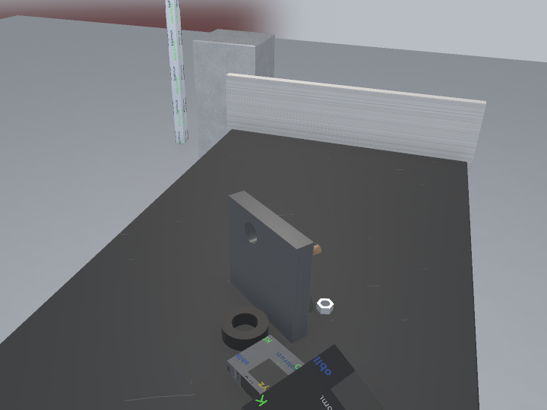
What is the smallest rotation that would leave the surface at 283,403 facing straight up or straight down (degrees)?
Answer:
about 24 degrees
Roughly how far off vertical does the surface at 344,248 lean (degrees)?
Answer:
about 90 degrees
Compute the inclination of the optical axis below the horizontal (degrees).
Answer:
about 30 degrees
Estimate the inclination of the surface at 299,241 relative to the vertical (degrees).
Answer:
about 90 degrees
